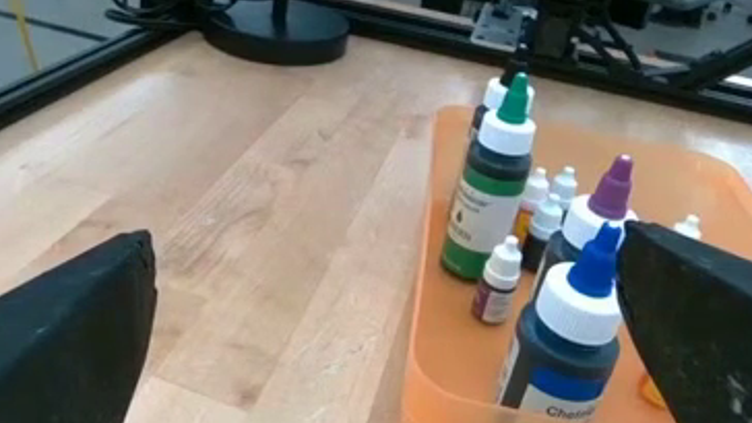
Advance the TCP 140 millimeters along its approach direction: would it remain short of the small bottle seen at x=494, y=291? Yes
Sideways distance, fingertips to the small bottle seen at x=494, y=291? Right: 79 millimeters
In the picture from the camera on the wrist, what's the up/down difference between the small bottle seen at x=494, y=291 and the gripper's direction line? Down: 142 millimeters
